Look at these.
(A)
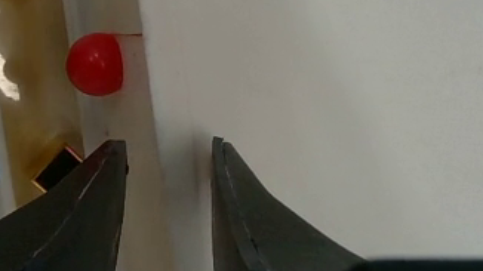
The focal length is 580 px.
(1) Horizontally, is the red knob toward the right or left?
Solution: Left.
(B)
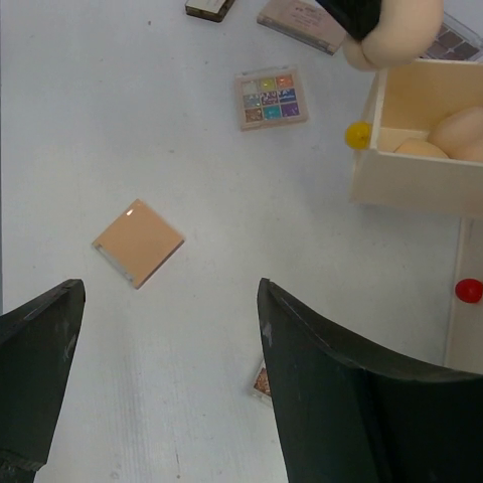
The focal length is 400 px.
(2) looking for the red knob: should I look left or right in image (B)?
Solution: Right.
